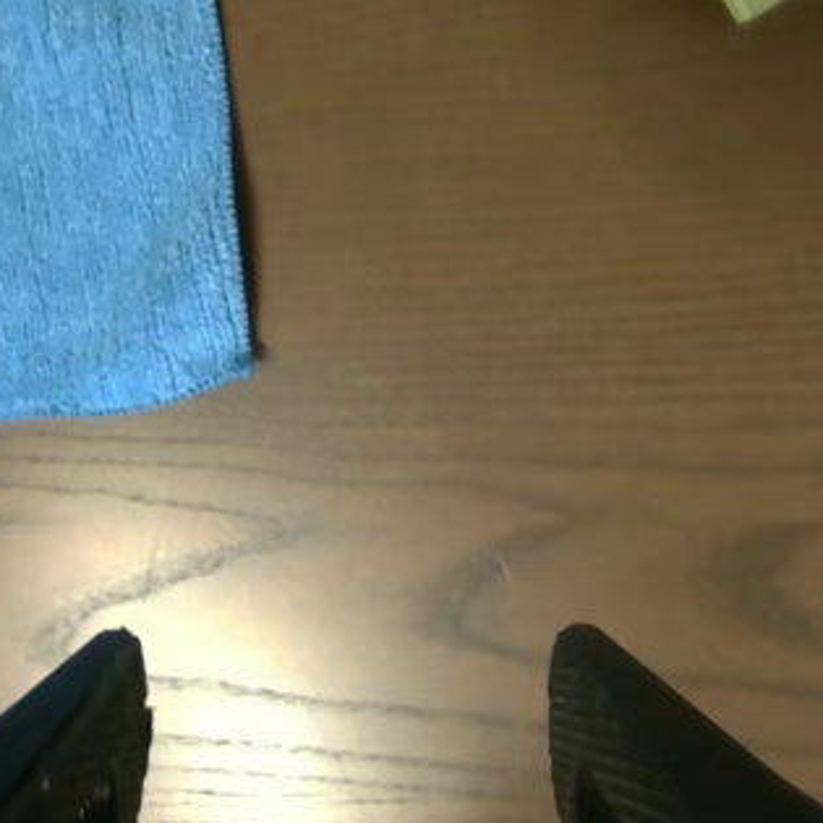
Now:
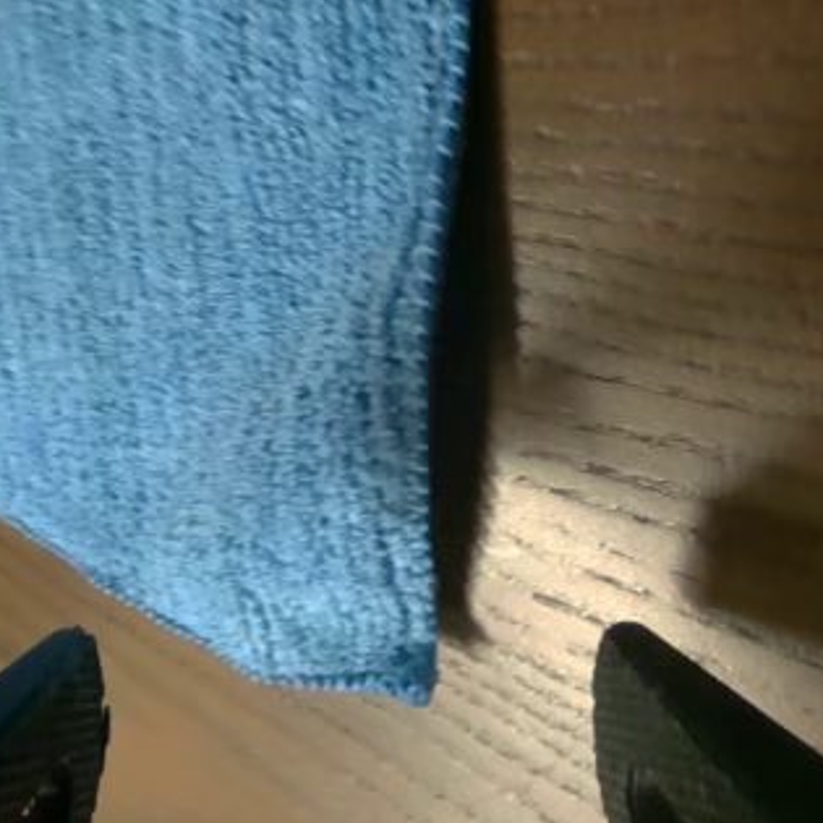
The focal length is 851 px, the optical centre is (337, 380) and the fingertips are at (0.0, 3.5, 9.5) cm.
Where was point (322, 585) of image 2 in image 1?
[198, 331]
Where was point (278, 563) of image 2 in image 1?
[176, 325]
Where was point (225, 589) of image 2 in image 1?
[148, 353]
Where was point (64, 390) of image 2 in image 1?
[6, 310]
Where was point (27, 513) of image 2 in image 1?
out of view
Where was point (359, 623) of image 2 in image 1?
[216, 348]
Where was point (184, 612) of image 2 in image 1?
[112, 397]
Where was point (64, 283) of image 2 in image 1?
[10, 245]
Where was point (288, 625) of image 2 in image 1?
[181, 363]
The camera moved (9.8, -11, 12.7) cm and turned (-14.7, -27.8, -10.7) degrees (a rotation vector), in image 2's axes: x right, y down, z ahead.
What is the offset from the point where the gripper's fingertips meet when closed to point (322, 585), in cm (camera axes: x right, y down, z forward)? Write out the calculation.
In image 1: (198, 331)
Lens distortion: small
Corrected for the turn = (198, 331) rotated by (14.7, 27.8, 10.7) degrees = (662, 107)
Disparity in y = 107 - 585 = -478 px
Pixels from centre = 107 - 380 = -273 px
Depth = (focal length · move down - pixels from centre · move ahead) / disparity = (851 · (-11) - (-273) · 12.7) / (-478) = (-9361 - (-3467.1)) / (-478) = -5893.9 / (-478) = 12.3 cm
Right of the camera = (x - centre x) · depth / focal length = (322 - 337) · 12.3 / 851 = -0.2 cm
Down from the camera = (y - centre y) · depth / focal length = (585 - 380) · 12.3 / 851 = 3.0 cm
Offset = (right, down, depth) - fingertips = (-0.2, 3.0, 12.3) - (0.0, 3.5, 9.5) = (-0.2, -0.5, 2.8) cm
Between the fingers? no
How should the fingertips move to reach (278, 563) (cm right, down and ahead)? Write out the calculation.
In image 1: (176, 325)
Lens distortion: small
Corrected for the turn = (176, 325) rotated by (14.7, 27.8, 10.7) degrees = (638, 97)
Disparity in y = 97 - 563 = -466 px
Pixels from centre = 97 - 380 = -283 px
Depth = (focal length · move down - pixels from centre · move ahead) / disparity = (851 · (-11) - (-283) · 12.7) / (-466) = (-9361 - (-3594.1)) / (-466) = -5766.9 / (-466) = 12.4 cm
Right of the camera = (x - centre x) · depth / focal length = (278 - 337) · 12.4 / 851 = -0.9 cm
Down from the camera = (y - centre y) · depth / focal length = (563 - 380) · 12.4 / 851 = 2.7 cm
Offset = (right, down, depth) - fingertips = (-0.9, 2.7, 12.4) - (0.0, 3.5, 9.5) = (-0.9, -0.8, 2.9) cm
Between the fingers? no
